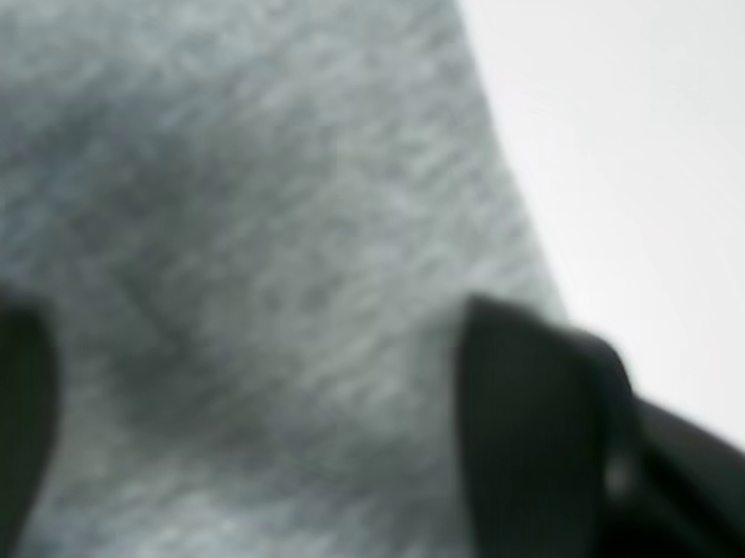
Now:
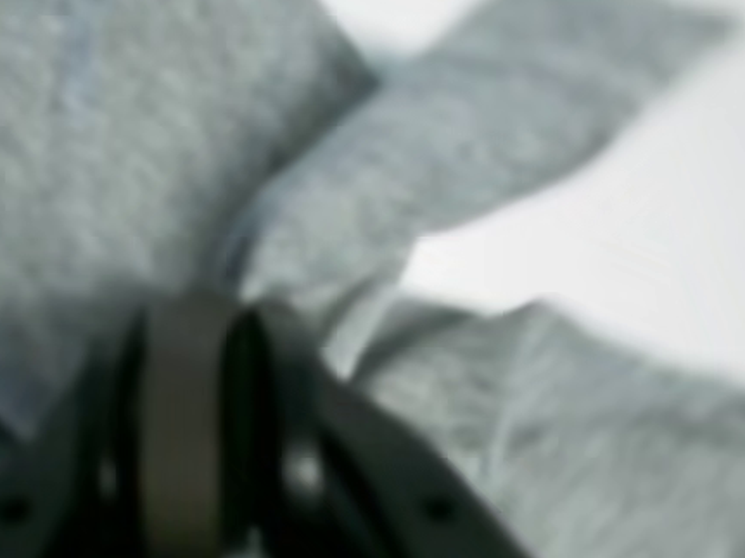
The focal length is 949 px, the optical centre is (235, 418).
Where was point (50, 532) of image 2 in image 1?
on the gripper
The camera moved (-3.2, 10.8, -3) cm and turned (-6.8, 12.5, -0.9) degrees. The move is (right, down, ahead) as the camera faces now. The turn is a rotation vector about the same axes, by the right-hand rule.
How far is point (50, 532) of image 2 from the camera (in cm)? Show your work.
In image 1: it moves with the camera, so can't triangulate
Estimated depth ≈ 8.1 cm
